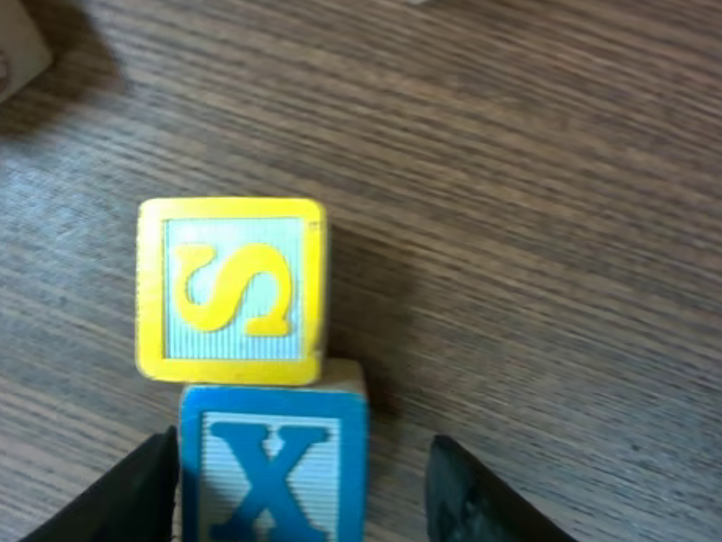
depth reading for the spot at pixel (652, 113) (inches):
4.4
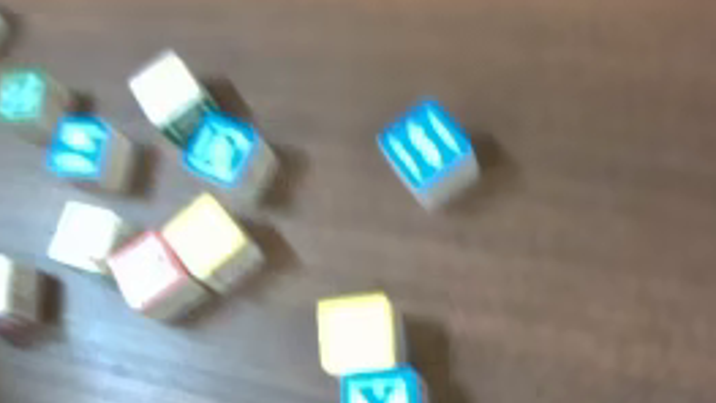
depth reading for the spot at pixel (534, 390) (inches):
15.1
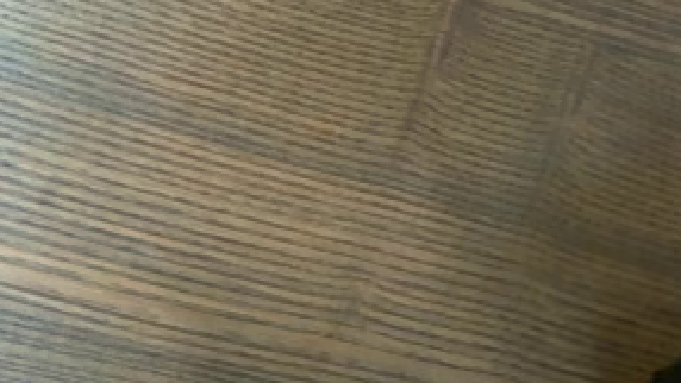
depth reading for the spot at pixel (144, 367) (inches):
7.3
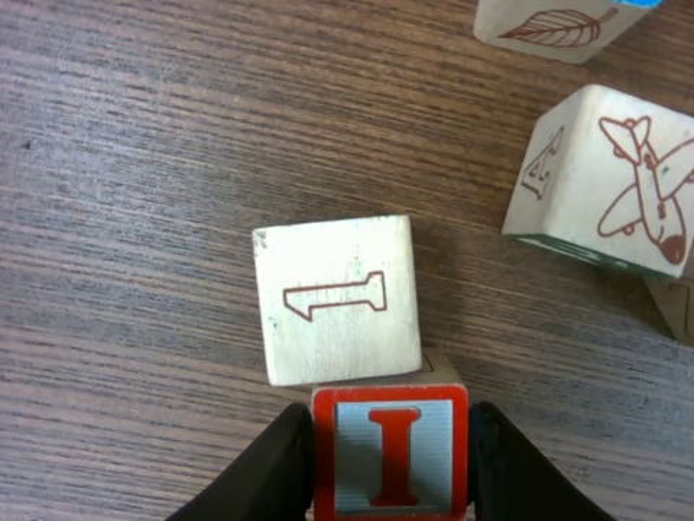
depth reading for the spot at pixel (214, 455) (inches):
4.9
